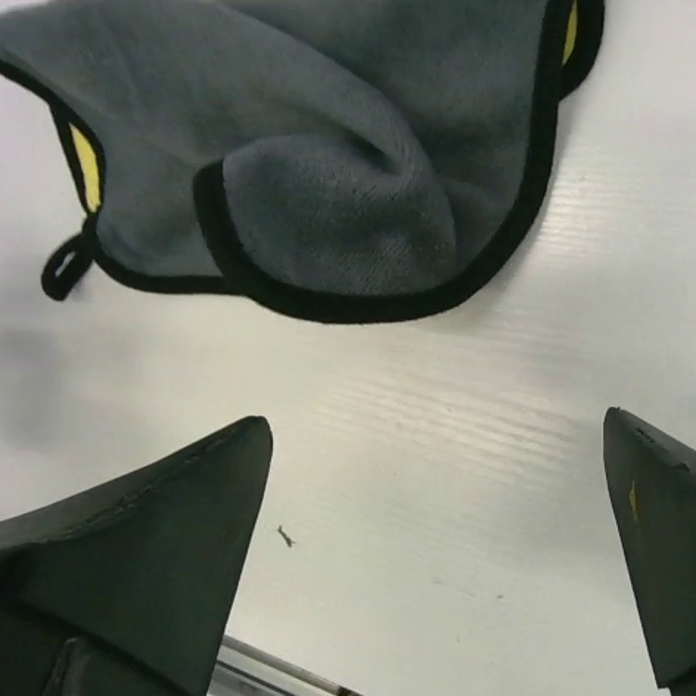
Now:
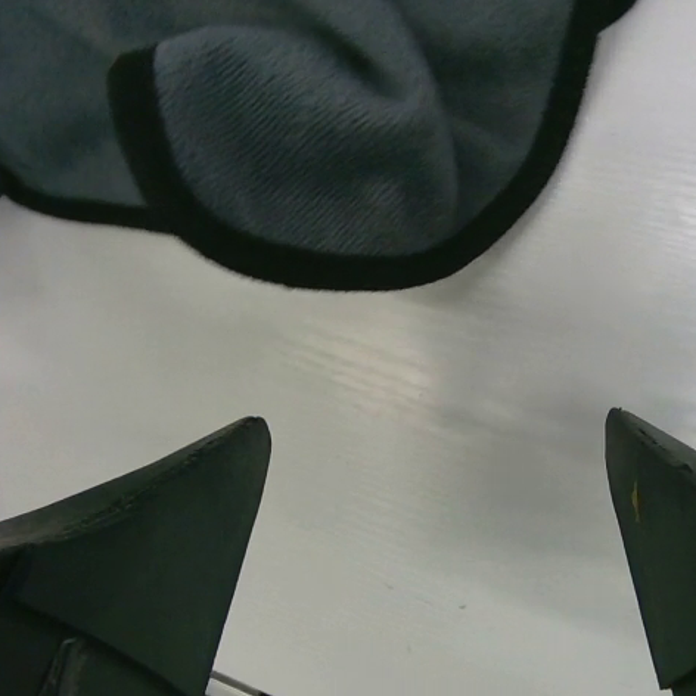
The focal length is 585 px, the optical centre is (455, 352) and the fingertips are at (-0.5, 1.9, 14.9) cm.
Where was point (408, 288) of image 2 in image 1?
[422, 318]
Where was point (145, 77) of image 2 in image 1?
[217, 181]
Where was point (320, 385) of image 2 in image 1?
[367, 408]
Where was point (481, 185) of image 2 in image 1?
[477, 231]
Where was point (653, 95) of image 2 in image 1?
[614, 144]
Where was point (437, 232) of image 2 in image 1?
[442, 272]
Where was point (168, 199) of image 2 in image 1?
[235, 267]
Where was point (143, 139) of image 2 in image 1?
[215, 226]
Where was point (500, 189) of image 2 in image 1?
[494, 233]
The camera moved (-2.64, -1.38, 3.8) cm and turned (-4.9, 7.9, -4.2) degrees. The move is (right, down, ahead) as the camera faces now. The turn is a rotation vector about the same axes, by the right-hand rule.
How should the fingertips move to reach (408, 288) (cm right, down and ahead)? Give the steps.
Same point in image 1: (422, 318)
Lens distortion: small
With the camera's turn undone = (422, 318) rotated by (4.9, -7.9, 4.2) degrees = (344, 261)
Shift in x = 344 − 408 = -64 px
Pixels from centre = 344 − 455 = -111 px
Depth = (focal length × move right − pixels from centre × move ahead) ÷ shift = (585 × (-2.64) − (-111) × 3.8) ÷ (-64) = (-1544.4 − (-421.8)) ÷ (-64) = -1122.6 ÷ (-64) = 17.5 cm
Right of the camera = (x − centre x) × depth ÷ focal length = (408 − 455) × 17.5 ÷ 585 = -1.4 cm
Down from the camera = (y − centre y) × depth ÷ focal length = (288 − 352) × 17.5 ÷ 585 = -1.9 cm
Offset = (right, down, depth) − fingertips = (-1.4, -1.9, 17.5) − (-0.5, 1.9, 14.9) = (-0.9, -3.8, 2.6) cm
Would closing now pinch that exact spot? no
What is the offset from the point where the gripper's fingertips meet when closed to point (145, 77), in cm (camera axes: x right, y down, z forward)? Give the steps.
Same point in image 1: (217, 181)
Lens distortion: small
With the camera's turn undone = (217, 181) rotated by (4.9, -7.9, 4.2) degrees = (124, 89)
Shift in x = 124 − 145 = -21 px
Pixels from centre = 124 − 455 = -331 px
Depth = (focal length × move right − pixels from centre × move ahead) ÷ shift = (585 × (-2.64) − (-331) × 3.8) ÷ (-21) = (-1544.4 − (-1257.8)) ÷ (-21) = -286.6 ÷ (-21) = 13.6 cm
Right of the camera ≈ -7.4 cm
Down from the camera ≈ -6.4 cm
Offset = (right, down, depth) − fingertips = (-7.4, -6.4, 13.6) − (-0.5, 1.9, 14.9) = (-6.9, -8.3, -1.3) cm
Would closing now pinch that exact spot? no
